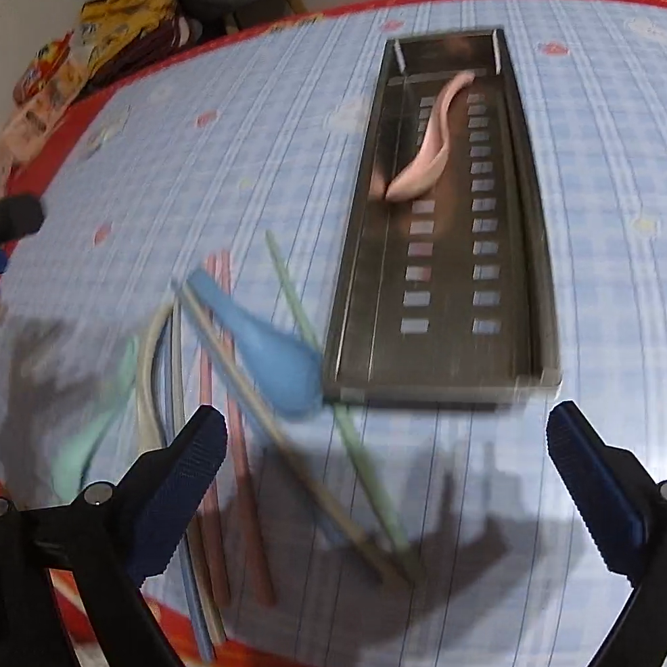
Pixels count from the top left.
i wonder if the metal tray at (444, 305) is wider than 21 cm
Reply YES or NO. NO.
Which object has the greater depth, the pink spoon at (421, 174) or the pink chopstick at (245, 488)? pink spoon
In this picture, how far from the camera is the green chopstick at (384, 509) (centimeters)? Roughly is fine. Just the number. 17
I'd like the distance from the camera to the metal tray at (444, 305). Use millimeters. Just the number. 218
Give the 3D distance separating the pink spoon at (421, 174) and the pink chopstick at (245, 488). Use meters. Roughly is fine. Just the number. 0.20
